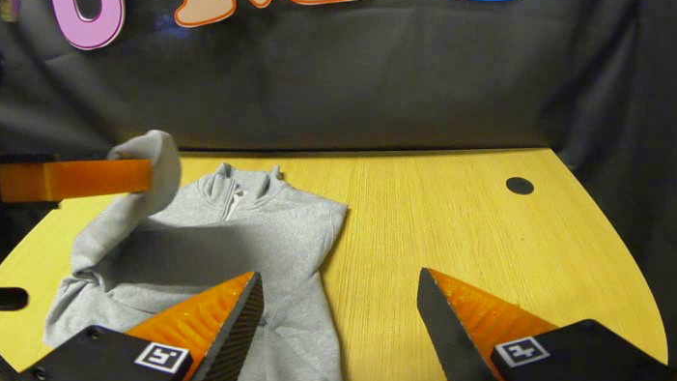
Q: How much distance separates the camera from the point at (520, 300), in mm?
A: 348 millimetres
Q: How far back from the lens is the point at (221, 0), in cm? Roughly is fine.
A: 44 centimetres
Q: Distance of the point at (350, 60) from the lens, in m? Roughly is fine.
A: 0.53 metres
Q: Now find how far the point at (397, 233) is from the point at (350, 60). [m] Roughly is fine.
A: 0.36 metres
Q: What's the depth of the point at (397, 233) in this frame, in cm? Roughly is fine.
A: 48 centimetres
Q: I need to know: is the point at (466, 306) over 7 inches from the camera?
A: no
